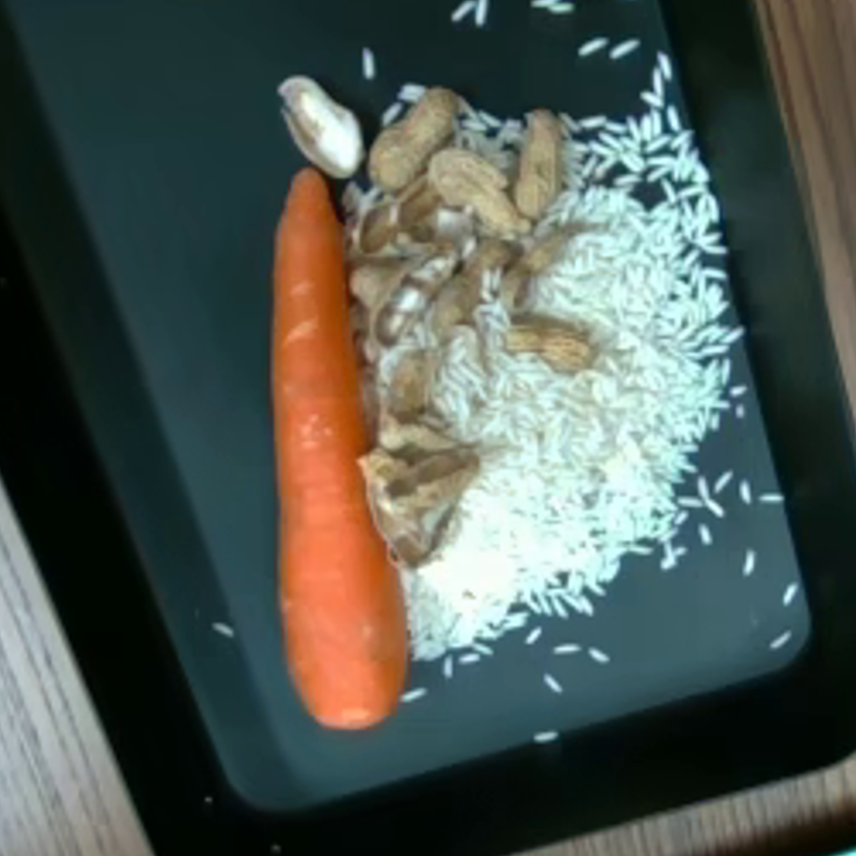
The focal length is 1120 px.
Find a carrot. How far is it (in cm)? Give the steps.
Pixel: (340, 600)
Endpoints: (287, 196), (358, 729)
Span in pixels = √((358 - 287)² + (729 - 196)²) = 538 px
Real span ≈ 12.9 cm
Distance from the camera = focal length · real span / span in pixels = 1120 · 12.9 / 538 = 26.9 cm
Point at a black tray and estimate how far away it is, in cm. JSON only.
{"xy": [15, 53], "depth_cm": 26.6}
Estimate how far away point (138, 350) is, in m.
0.283
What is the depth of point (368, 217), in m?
0.263
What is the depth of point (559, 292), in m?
0.268
